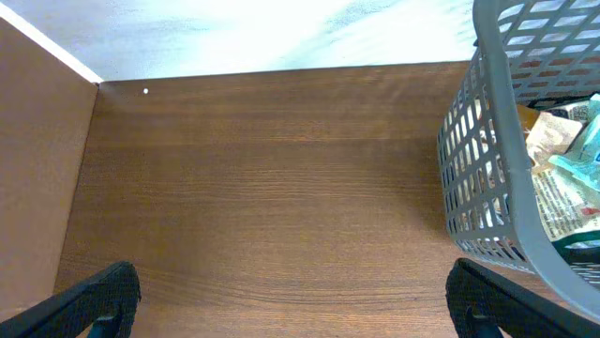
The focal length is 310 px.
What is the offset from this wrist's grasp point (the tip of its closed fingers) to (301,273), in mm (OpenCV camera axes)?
(2, 130, 384)

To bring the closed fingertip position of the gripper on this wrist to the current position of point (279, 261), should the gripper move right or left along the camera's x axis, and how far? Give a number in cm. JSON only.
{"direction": "left", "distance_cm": 3.2}

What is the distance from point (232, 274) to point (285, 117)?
0.938ft

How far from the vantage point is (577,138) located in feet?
1.260

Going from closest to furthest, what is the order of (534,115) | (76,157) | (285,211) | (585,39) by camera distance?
(585,39)
(534,115)
(285,211)
(76,157)

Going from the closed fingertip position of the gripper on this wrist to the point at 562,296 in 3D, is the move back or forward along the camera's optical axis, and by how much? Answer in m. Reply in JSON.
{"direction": "forward", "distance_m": 0.099}

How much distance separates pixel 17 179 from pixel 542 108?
0.808 m

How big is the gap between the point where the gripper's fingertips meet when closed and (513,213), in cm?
18.7

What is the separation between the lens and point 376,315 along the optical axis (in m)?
0.450

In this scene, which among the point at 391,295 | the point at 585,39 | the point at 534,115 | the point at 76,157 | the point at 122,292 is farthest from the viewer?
the point at 76,157

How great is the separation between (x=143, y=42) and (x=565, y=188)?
0.670m

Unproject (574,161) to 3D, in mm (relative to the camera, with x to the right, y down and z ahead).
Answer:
(343, -11, 377)

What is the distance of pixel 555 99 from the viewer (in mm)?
447

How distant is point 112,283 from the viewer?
80 mm

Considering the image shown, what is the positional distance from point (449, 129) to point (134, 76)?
1.944 ft

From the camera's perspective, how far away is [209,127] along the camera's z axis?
573 millimetres

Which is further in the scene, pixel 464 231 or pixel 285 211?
pixel 285 211

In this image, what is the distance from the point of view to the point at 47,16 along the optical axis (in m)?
0.463

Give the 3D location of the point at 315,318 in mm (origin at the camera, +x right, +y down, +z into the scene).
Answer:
(23, 225, 459)

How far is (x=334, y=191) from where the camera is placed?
51.2cm

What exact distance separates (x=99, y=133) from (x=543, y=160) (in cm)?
74.7

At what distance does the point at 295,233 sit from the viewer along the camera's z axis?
49.8 centimetres

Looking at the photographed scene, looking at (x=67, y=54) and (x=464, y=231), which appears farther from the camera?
(x=67, y=54)

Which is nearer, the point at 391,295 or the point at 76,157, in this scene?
the point at 391,295

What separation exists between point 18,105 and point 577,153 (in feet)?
2.635

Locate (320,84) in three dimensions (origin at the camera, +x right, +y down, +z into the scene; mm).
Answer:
(37, -159, 572)

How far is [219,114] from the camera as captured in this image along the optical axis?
1.898ft
